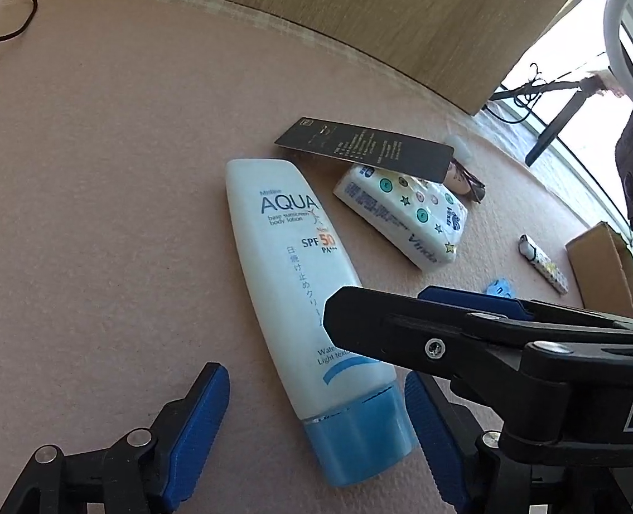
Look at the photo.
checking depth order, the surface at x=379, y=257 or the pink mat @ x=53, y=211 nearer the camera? The pink mat @ x=53, y=211.
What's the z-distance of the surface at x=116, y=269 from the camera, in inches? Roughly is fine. Approximately 5 inches.
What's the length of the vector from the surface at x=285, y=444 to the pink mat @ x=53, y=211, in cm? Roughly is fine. Approximately 14 centimetres.
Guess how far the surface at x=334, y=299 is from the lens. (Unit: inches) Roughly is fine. Approximately 4 inches.
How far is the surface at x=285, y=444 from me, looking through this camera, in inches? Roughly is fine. Approximately 5 inches.
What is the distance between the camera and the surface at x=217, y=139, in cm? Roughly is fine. Approximately 18 centimetres.
